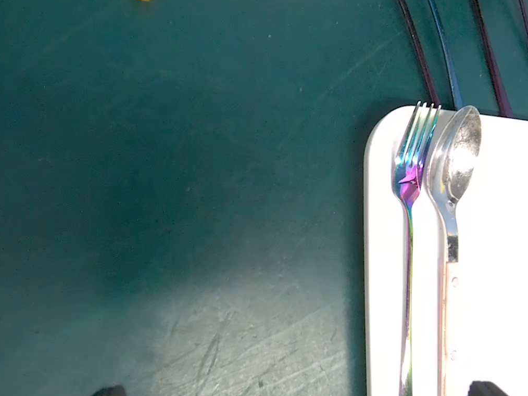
Which half, top or bottom, does the silver spoon @ (455, 153) occupy after the frame is given a three-quarter turn clockwise?

top

If this photo were rotated 180 degrees, would the silver spoon @ (455, 153) end up left of centre?

yes

